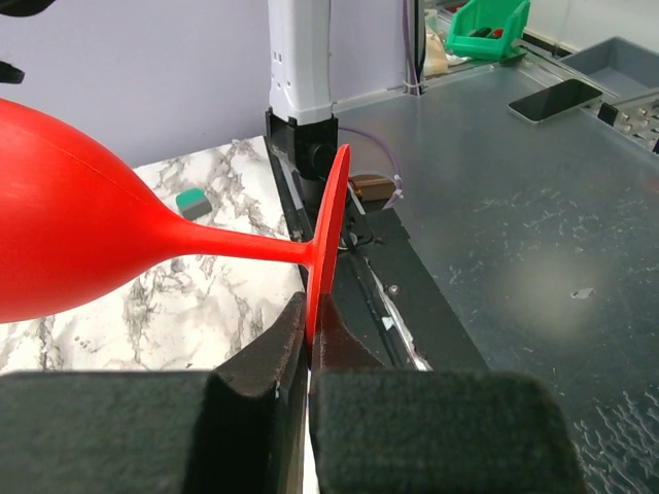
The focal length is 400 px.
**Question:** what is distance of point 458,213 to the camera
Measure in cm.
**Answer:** 53.5

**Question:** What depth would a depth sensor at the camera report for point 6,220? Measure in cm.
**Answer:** 11.2

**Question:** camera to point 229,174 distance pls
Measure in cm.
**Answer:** 67.8

